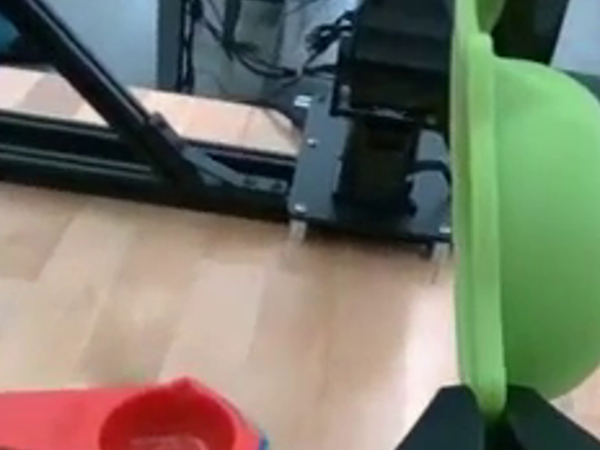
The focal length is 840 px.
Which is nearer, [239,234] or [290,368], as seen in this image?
[290,368]

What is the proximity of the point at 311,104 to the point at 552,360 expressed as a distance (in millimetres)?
620

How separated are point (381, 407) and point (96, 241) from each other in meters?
0.23

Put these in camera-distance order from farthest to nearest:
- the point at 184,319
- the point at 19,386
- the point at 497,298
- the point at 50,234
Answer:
the point at 50,234 > the point at 184,319 > the point at 19,386 > the point at 497,298

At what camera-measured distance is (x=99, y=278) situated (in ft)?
1.77

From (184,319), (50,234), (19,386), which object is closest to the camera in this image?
(19,386)

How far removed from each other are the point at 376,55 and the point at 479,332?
1.509ft

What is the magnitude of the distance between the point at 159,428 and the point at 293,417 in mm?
100

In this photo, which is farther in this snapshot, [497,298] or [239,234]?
[239,234]

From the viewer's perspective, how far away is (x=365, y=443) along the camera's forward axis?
1.448 ft

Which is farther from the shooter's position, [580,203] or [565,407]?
[565,407]

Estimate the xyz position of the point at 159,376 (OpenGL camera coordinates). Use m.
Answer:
(-0.076, -0.085, -0.472)

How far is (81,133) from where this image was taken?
2.115 feet

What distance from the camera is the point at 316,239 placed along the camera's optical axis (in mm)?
600

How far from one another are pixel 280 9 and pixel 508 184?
2846mm

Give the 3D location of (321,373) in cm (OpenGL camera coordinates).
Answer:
(1.4, -8.7, -48.4)

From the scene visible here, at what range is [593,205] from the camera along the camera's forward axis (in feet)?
0.39

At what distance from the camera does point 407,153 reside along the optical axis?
592 millimetres

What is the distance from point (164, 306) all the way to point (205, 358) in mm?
53

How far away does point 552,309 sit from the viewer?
116 mm

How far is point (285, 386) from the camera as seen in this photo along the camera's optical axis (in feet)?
1.55

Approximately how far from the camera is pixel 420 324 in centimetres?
53.0

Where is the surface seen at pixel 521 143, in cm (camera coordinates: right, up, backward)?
(3.3, 1.2, -12.0)
